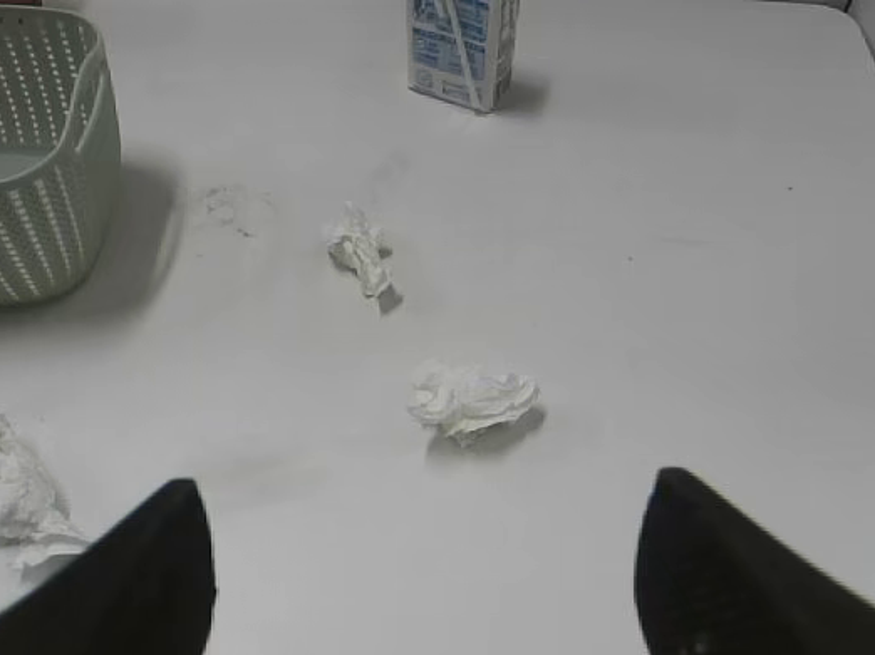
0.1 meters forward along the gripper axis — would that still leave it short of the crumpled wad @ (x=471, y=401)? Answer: Yes.
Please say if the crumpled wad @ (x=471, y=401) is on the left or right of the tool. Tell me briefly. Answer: The answer is right.
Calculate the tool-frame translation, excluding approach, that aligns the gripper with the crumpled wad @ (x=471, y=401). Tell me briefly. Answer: You'd move 0.023 meters right and 0.093 meters down.
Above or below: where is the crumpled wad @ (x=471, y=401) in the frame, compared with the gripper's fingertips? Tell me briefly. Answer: The crumpled wad @ (x=471, y=401) appears above the gripper's fingertips in the frame.
